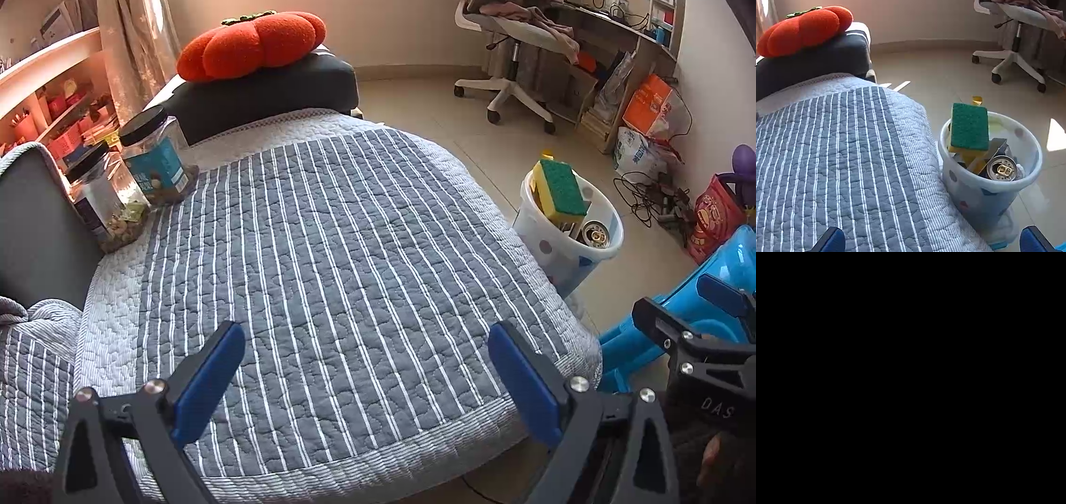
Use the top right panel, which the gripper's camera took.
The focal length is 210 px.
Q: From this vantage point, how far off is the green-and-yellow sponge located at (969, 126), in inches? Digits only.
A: 12.6
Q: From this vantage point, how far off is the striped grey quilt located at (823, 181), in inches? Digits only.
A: 13.5
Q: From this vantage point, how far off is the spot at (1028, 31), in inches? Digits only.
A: 53.3
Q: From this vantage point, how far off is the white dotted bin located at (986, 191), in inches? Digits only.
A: 11.6
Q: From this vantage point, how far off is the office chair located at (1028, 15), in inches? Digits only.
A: 35.2
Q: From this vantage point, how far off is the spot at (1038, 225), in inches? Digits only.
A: 19.7
